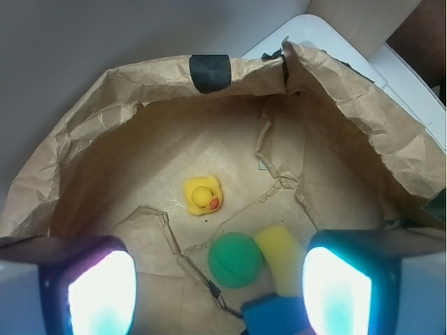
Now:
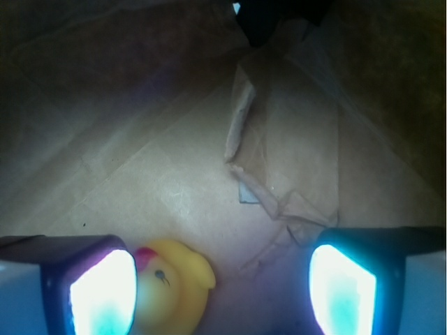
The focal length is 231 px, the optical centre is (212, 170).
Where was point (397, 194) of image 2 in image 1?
[330, 168]
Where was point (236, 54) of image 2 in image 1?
[259, 96]
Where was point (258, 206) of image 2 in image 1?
[267, 171]
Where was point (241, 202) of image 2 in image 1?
[259, 169]
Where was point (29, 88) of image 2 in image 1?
[165, 114]
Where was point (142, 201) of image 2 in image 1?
[214, 168]
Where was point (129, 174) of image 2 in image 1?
[207, 155]
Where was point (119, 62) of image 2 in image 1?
[203, 101]
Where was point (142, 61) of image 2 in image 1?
[213, 99]
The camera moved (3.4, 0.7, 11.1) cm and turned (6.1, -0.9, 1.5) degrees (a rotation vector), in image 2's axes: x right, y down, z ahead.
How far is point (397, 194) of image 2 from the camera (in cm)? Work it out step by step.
Same point in image 1: (330, 168)
Lens distortion: too large to triangulate
Depth ~ 8.5 cm
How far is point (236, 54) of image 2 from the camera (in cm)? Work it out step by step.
Same point in image 1: (259, 96)
Lens distortion: small
Corrected for the turn = (259, 96) rotated by (-6.1, 0.9, -1.5) degrees = (260, 121)
Shift in y = 121 - 54 = 67 px
Pixels from centre = 121 - 170 = -49 px
Depth = (focal length * move down - pixels from centre * move ahead) / shift = (231 * 0.7 - (-49) * 11.1) / 67 = (161.7 - (-543.9)) / 67 = 705.6 / 67 = 10.5 cm
